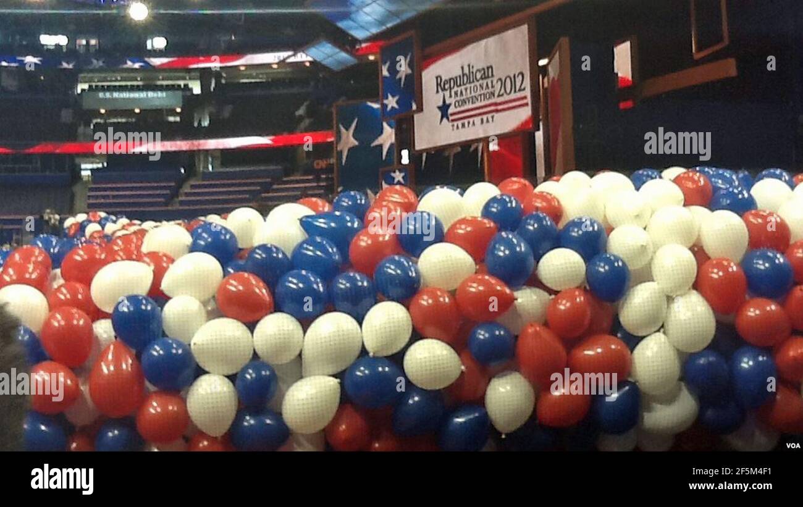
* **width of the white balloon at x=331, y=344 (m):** 0.2
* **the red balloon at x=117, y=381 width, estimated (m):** 0.2
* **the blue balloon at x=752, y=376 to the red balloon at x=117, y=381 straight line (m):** 2.4
